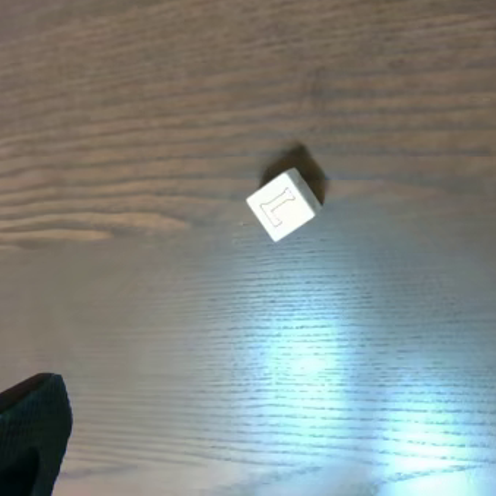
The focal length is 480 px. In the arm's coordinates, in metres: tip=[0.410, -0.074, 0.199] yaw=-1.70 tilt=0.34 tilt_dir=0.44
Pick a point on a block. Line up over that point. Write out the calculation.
Block: pixel (283, 202)
Where the gripper would land: (342, 230)
Error right in the picture ≈ -0.032 m
Error up in the picture ≈ 0.020 m
Picture right, in the arm's axes = (cos(yaw), sin(yaw)) = (cos(-1.70), sin(-1.70)) = (-0.129, -0.992)
Picture up, in the arm's axes = (-sin(yaw), cos(yaw)) = (0.992, -0.129)
Move = error right · picture right + error up · picture up = -0.032 · (-0.129, -0.992) + 0.020 · (0.992, -0.129) = (0.024, 0.029) m
Target = tip + move = (0.410, -0.074) + (0.024, 0.029) = (0.434, -0.045) m
Distance to move = √(0.024² + 0.029²) = 0.038 m
Lined up to begin with (within 0.02 m)? 0.038 ≥ 0.02, so no
